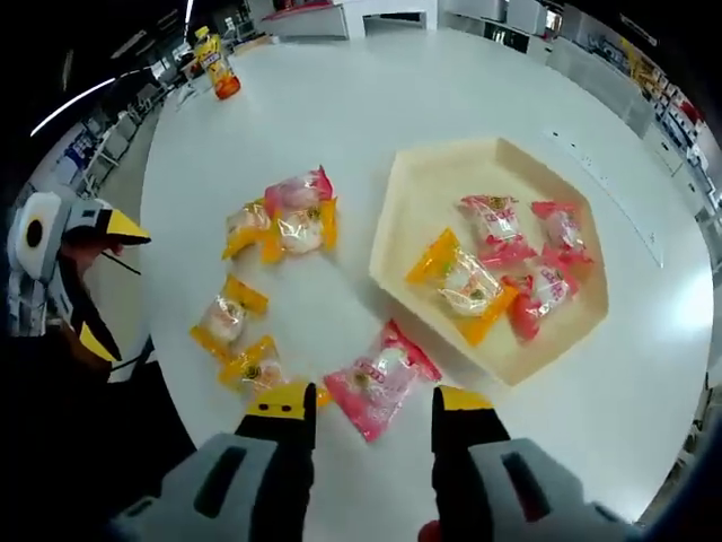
Question: What's the z-distance of the point at (267, 93) from the camera? Tell me briefly.
Answer: I'd estimate 0.337 meters.

Question: distance camera the point at (200, 141)
Tell me briefly.
Answer: Roughly 0.303 meters.

Question: Tell me how far into the scene the point at (482, 386) sits, measured from the camera. Tell me briefly.
Answer: Its depth is about 0.140 meters.

Question: how far away is the point at (267, 93) from the point at (436, 377)
Tell me briefly.
Answer: They're about 0.526 meters apart.

Question: Does the point at (436, 377) or the point at (324, 238) sit farther from the camera? Tell me briefly.
Answer: The point at (324, 238) is further.

Question: Under 0.07 meters from the camera, the point at (394, 329)? Answer yes or no.
Answer: No.

